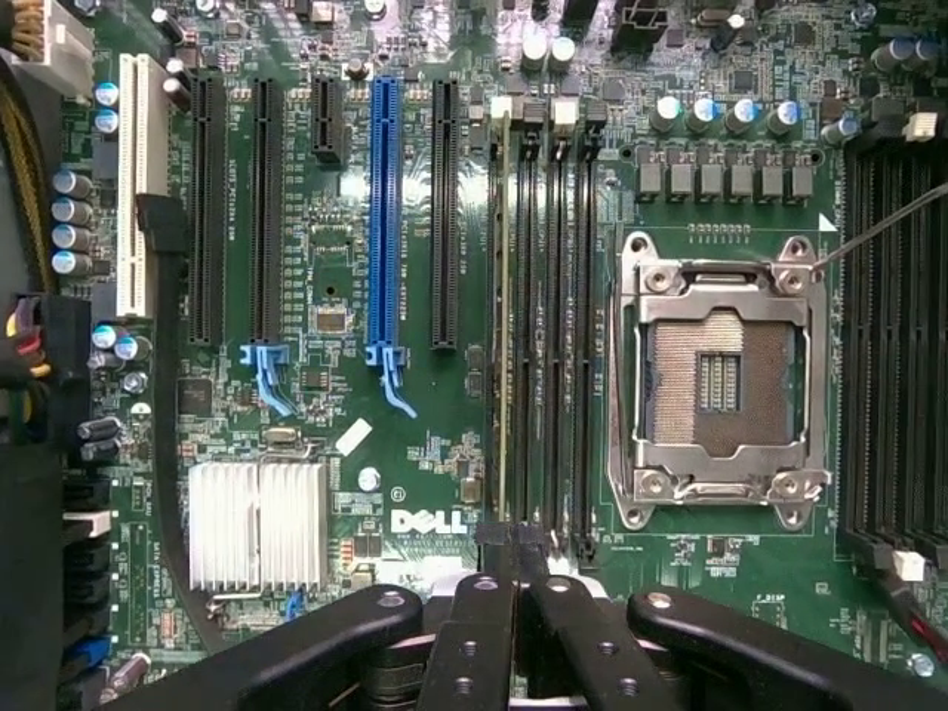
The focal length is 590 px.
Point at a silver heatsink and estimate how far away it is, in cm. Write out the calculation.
Location: (255, 514)
Edges: (188, 526), (326, 526)
Apparent span = 326 - 188 = 138 px
Physical span ~ 4.5 cm
Distance from the camera = focal length * physical span / apparent span = 590 * 4.5 / 138 = 19.2 cm
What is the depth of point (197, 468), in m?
0.19
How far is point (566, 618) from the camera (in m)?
0.10
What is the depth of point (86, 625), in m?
0.20
